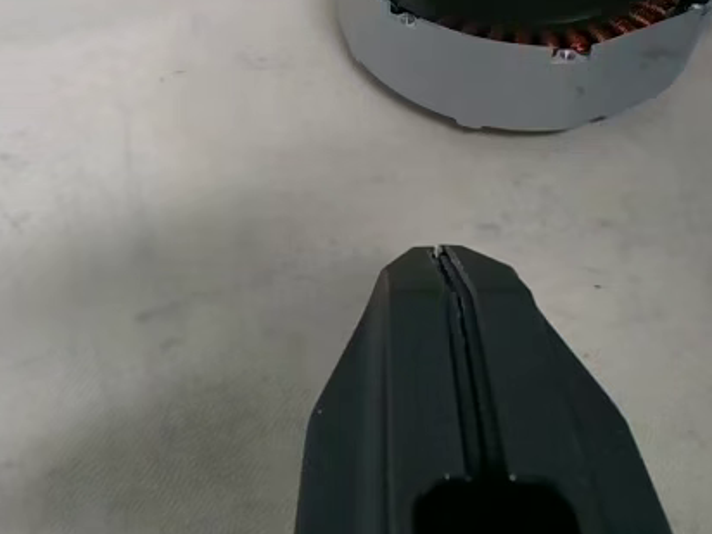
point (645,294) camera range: 12.4 cm.
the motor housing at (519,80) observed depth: 13.0 cm.
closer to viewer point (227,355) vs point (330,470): Point (330,470).
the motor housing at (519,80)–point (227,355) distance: 7.6 cm.
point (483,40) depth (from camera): 12.4 cm.
